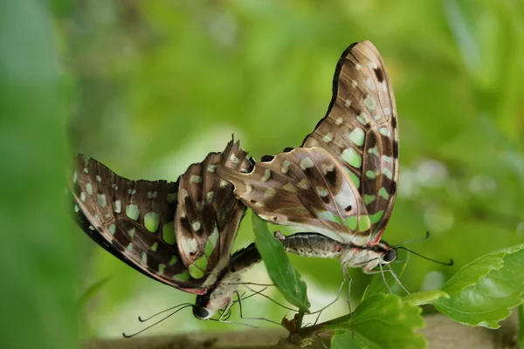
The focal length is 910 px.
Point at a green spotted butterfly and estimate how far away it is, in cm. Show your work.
Location: (169, 225)
Edges: (72, 181), (255, 262)
Size in the image = sqrt((255 - 72)^2 + (262 - 181)^2) = 200 px
Real size ≈ 5.8 cm
Depth = focal length * real size / size in the image = 910 * 5.8 / 200 = 26.4 cm
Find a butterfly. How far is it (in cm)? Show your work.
Location: (336, 170)
Edges: (306, 254), (376, 50)
Size in the image = sqrt((376 - 306)^2 + (254 - 50)^2) = 216 px
Real size ≈ 6.2 cm
Depth = focal length * real size / size in the image = 910 * 6.2 / 216 = 26.1 cm
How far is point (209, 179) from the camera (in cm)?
25.6
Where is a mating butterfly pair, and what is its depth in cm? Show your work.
Location: (272, 188)
Edges: (106, 249), (397, 147)
Size in the image = sqrt((397 - 106)^2 + (249 - 147)^2) = 308 px
Real size ≈ 8.8 cm
Depth = focal length * real size / size in the image = 910 * 8.8 / 308 = 26.0 cm
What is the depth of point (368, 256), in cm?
26.4
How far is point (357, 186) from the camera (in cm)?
27.0
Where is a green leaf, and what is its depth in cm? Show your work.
Location: (280, 266)
Edges: (251, 215), (306, 311)
Size in the image = sqrt((306 - 251)^2 + (311 - 215)^2) = 111 px
Real size ≈ 2.8 cm
Depth = focal length * real size / size in the image = 910 * 2.8 / 111 = 23.0 cm
